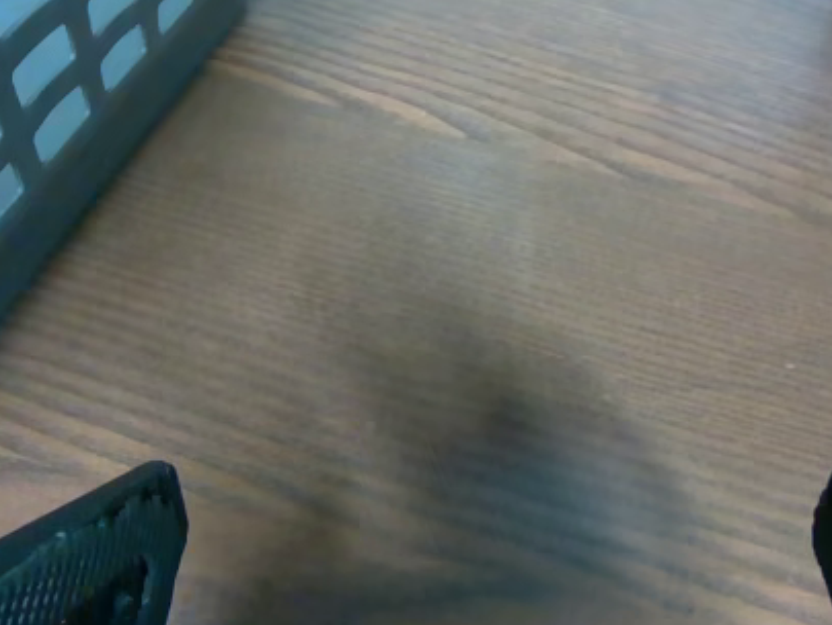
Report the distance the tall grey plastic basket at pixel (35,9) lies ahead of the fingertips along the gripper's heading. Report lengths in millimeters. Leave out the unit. 112
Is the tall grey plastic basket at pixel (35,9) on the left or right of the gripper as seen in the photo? left
